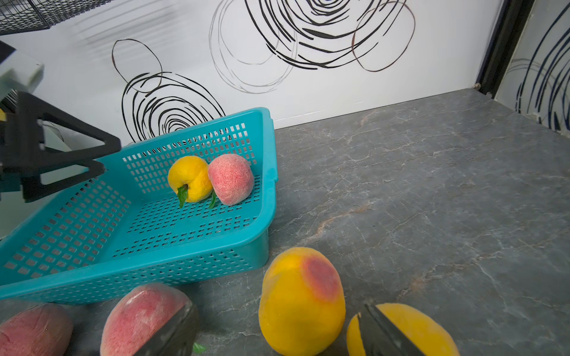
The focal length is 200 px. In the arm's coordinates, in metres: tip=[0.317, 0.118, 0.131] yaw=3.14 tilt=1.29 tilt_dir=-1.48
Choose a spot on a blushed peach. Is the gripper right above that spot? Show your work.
Blushed peach: at (302, 298)
Where the gripper would land: (309, 327)
Gap right in the picture ≈ -0.002 m
Gap up in the picture ≈ 0.015 m
Picture right, in the arm's axes = (cos(yaw), sin(yaw)) = (cos(3.14), sin(3.14)) = (-1.000, 0.002)
Picture up, in the arm's axes = (-sin(yaw), cos(yaw)) = (-0.002, -1.000)
Move = gap right · picture right + gap up · picture up = -0.002 · (-1.000, 0.002) + 0.015 · (-0.002, -1.000) = (0.002, -0.015) m
New position = tip + move = (0.317, 0.118) + (0.002, -0.015) = (0.319, 0.103) m
Distance to move = √(0.002² + (-0.015)²) = 0.015 m
Lined up (within 0.02 m)? 0.015 < 0.02, so yes
